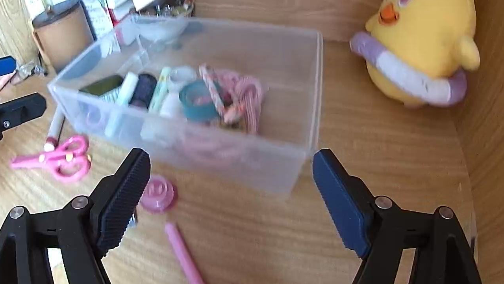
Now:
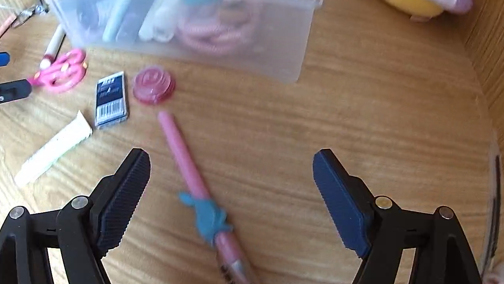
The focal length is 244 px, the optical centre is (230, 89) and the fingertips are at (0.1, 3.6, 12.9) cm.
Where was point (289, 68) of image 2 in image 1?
[283, 186]
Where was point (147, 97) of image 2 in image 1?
[153, 206]
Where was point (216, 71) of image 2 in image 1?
[215, 182]
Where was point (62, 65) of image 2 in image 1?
[66, 153]
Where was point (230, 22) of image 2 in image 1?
[228, 139]
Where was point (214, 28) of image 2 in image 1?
[213, 145]
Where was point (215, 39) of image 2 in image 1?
[214, 154]
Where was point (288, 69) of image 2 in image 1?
[281, 186]
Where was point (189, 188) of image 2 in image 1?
out of view
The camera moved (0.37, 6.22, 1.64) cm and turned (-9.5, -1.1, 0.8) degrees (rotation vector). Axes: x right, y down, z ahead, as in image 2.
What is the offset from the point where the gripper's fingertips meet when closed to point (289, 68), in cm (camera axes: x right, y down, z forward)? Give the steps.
In image 1: (283, 186)
Lens distortion: too large to triangulate
Estimated depth ~ 17.5 cm
Right of the camera ~ 4.4 cm
Down from the camera ~ -1.5 cm
From the fingertips = (right, down, depth) - fingertips = (4.4, -1.5, 17.5) - (0.1, 3.6, 12.9) = (4.3, -5.1, 4.6) cm
Between the fingers? no
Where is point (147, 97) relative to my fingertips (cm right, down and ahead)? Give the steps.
In image 1: (153, 206)
Lens distortion: too large to triangulate
Estimated depth ~ 17.9 cm
Right of the camera ~ -6.3 cm
Down from the camera ~ 0.6 cm
From the fingertips = (right, down, depth) - fingertips = (-6.3, 0.6, 17.9) - (0.1, 3.6, 12.9) = (-6.4, -3.0, 5.0) cm
Between the fingers? no
